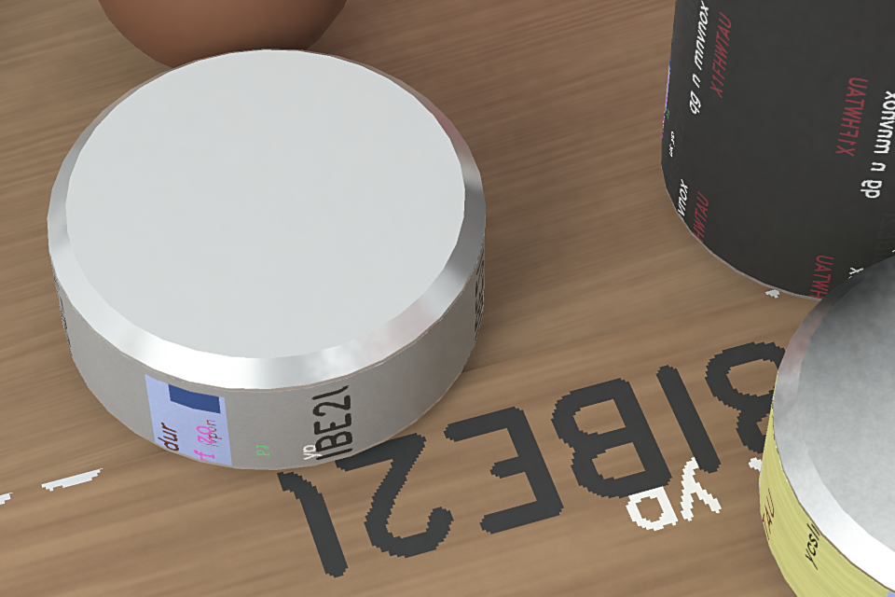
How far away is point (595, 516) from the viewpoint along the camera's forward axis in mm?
504

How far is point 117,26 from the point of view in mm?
552

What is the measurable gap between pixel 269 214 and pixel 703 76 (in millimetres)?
87

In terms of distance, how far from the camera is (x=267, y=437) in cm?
49.6

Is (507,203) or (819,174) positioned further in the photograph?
(507,203)

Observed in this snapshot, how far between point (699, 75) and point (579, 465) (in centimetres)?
7.9

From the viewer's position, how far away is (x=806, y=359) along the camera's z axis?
1.585ft

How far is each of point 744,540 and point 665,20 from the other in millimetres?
137

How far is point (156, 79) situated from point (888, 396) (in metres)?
0.159

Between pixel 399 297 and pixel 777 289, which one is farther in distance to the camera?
pixel 777 289

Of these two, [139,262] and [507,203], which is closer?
[139,262]

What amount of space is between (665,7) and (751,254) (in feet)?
0.270

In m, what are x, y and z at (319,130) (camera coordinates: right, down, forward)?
(-0.025, -0.033, 0.517)

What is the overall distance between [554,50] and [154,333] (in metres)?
0.135

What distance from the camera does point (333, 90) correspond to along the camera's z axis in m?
0.523

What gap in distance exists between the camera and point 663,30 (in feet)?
1.910

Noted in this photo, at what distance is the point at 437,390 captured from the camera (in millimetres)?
511

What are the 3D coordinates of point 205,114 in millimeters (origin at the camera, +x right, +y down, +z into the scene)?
(-48, -36, 519)

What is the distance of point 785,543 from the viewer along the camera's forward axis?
1.586 feet

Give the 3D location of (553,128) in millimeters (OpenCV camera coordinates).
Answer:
(23, -37, 565)

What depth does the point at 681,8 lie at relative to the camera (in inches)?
20.03
